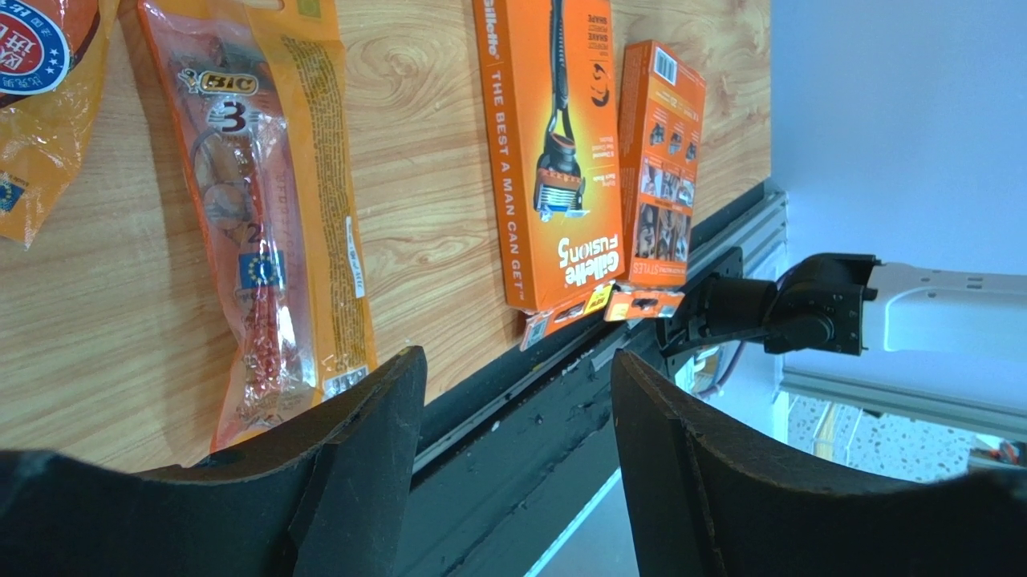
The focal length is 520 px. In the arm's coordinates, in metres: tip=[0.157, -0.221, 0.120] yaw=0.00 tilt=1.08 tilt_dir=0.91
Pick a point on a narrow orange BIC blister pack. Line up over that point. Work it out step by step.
Narrow orange BIC blister pack: pixel (247, 58)
Where the gripper would land: (353, 324)
Error right in the picture ~ -0.034 m
Error up in the picture ~ 0.095 m
Picture right, in the arm's axes = (cos(yaw), sin(yaw)) = (cos(0.00), sin(0.00)) = (1.000, 0.000)
Picture up, in the arm's axes = (-sin(yaw), cos(yaw)) = (0.000, 1.000)
Move = error right * picture right + error up * picture up = -0.034 * (1.000, 0.000) + 0.095 * (0.000, 1.000) = (-0.034, 0.095) m
Goal = tip + move = (0.157, -0.221) + (-0.034, 0.095) = (0.123, -0.126) m
Distance to move = sqrt((-0.034)**2 + 0.095**2) = 0.101 m
Lined up before moving (within 0.02 m)? 0.101 >= 0.02, so no
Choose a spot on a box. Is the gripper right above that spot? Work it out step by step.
Box: pixel (543, 37)
Where the gripper would land: (353, 324)
Error right in the picture ~ 0.118 m
Error up in the picture ~ 0.143 m
Picture right, in the arm's axes = (cos(yaw), sin(yaw)) = (cos(0.00), sin(0.00)) = (1.000, 0.000)
Picture up, in the arm's axes = (-sin(yaw), cos(yaw)) = (0.000, 1.000)
Move = error right * picture right + error up * picture up = 0.118 * (1.000, 0.000) + 0.143 * (0.000, 1.000) = (0.118, 0.143) m
Goal = tip + move = (0.157, -0.221) + (0.118, 0.143) = (0.275, -0.078) m
Distance to move = sqrt(0.118**2 + 0.143**2) = 0.185 m
Lined up (within 0.02 m)? 0.185 >= 0.02, so no
